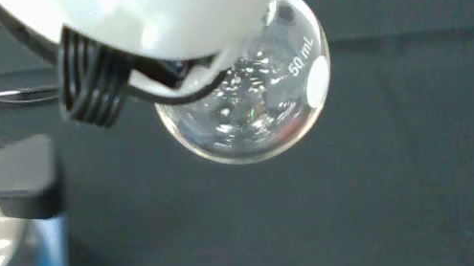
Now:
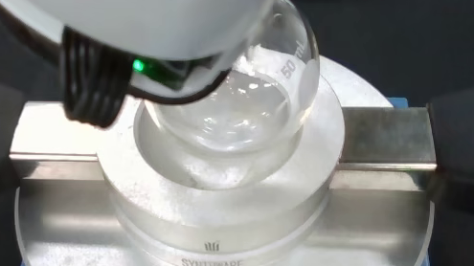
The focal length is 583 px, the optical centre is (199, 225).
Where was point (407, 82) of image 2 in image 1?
[105, 146]
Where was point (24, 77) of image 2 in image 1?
out of view
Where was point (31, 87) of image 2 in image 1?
out of view
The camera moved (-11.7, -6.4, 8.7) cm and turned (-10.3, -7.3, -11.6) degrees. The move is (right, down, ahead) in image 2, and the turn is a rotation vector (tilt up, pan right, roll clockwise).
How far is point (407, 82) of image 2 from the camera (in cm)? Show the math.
Match in image 1: (105, 146)
Lens distortion: small
With the camera's turn undone = (105, 146) rotated by (10.3, 7.3, 11.6) degrees = (206, 27)
Parallax in x = 206 - 407 = -201 px
Pixels from centre = 206 - 199 = 7 px
Depth = (focal length · move right - pixels from centre · move ahead) / parallax = (583 · (-11.7) - 7 · 8.7) / (-201) = (-6821.1 - 60.9) / (-201) = -6882 / (-201) = 34.2 cm
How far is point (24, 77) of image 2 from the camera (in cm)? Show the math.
Match in image 1: out of view, so can't triangulate
Depth by eye ≈ 35.6 cm
